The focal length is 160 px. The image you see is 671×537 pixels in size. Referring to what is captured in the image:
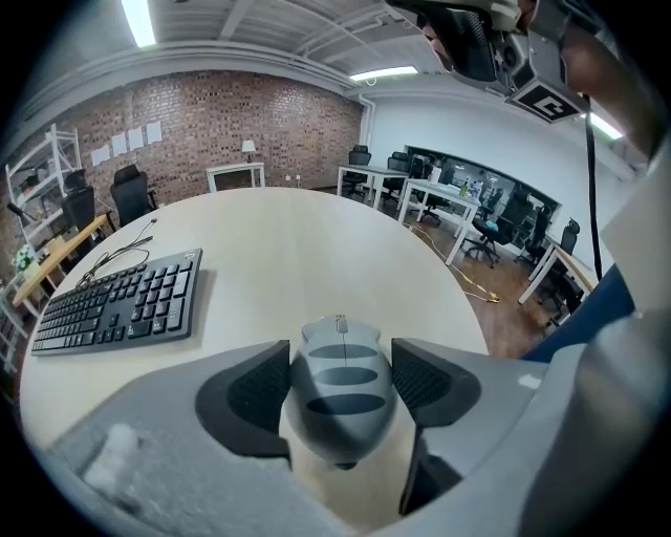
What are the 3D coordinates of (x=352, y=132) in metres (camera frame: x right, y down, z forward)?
(0.366, -3.413, 3.402)

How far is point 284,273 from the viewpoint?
0.654ft

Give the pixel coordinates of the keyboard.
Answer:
(117, 300)

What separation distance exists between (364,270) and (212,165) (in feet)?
10.117

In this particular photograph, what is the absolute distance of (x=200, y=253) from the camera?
6.80 inches

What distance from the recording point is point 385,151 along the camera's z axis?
3.420 metres

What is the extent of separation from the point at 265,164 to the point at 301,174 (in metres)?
0.848

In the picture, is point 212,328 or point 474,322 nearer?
point 212,328

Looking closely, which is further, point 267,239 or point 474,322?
point 267,239

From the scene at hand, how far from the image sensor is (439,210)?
10.985 feet

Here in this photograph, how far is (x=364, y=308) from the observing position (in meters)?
0.167

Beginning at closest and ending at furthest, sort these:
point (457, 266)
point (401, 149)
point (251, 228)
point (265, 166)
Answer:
point (251, 228) < point (457, 266) < point (265, 166) < point (401, 149)

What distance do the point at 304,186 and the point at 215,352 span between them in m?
3.828

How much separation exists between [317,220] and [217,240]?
0.679 feet

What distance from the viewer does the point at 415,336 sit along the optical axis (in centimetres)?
14.3

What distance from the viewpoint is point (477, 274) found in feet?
5.060

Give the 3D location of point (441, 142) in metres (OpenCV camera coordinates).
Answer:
(2.205, -2.613, 2.520)

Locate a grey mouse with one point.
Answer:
[341, 390]

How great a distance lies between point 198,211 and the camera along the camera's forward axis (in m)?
0.372
